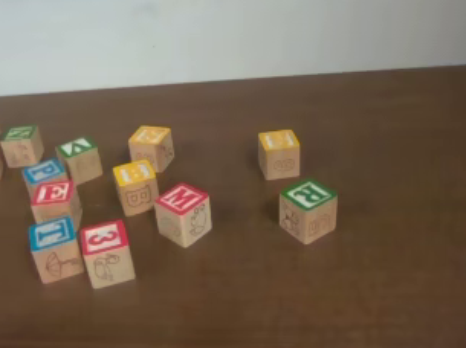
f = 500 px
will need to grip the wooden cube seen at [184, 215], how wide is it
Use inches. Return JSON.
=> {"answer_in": 1.6}
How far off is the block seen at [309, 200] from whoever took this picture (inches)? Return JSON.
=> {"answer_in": 13.7}
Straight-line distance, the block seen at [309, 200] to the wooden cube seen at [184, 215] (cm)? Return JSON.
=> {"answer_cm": 8.9}
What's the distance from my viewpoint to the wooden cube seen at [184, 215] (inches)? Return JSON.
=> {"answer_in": 13.8}
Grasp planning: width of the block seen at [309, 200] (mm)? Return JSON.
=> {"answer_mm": 38}
